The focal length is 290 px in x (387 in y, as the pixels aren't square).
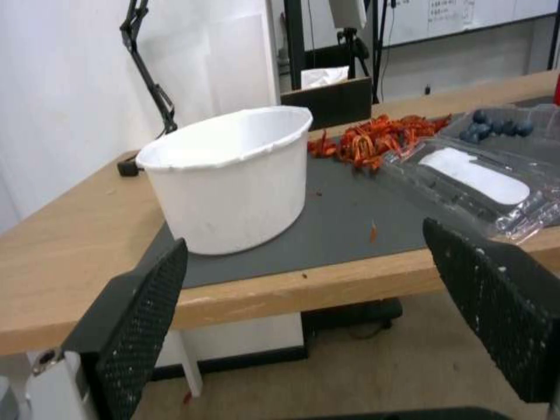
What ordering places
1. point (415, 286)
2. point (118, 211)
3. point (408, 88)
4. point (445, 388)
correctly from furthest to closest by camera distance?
1. point (408, 88)
2. point (445, 388)
3. point (118, 211)
4. point (415, 286)

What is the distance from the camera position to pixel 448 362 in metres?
1.078

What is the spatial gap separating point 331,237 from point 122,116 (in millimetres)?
792

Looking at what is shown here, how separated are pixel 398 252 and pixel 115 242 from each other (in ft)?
1.249

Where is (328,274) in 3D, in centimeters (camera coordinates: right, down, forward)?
(4.7, 4.6, 27.7)

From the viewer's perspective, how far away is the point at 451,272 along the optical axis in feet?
0.327

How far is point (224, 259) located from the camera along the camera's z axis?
325mm

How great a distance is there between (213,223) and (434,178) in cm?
26.9

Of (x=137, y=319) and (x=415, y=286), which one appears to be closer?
(x=137, y=319)

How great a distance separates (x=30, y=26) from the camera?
774 millimetres

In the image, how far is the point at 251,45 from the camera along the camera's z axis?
30.83 inches

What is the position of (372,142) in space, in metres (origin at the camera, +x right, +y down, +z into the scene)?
(0.168, -0.096, 0.513)

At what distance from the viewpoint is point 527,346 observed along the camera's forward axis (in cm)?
6.8

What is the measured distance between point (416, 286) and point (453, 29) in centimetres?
284.8

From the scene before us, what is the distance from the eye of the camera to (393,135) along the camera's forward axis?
497 mm

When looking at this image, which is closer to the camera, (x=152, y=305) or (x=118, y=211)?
(x=152, y=305)

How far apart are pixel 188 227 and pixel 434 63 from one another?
3167mm

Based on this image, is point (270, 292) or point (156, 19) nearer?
point (270, 292)

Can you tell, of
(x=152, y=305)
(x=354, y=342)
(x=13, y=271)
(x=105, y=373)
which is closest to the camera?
(x=105, y=373)

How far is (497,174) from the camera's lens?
1.023 ft

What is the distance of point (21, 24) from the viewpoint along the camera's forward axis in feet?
2.534

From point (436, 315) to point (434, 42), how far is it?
2302 mm

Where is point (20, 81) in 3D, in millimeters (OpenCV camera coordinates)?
(-758, -285, 816)
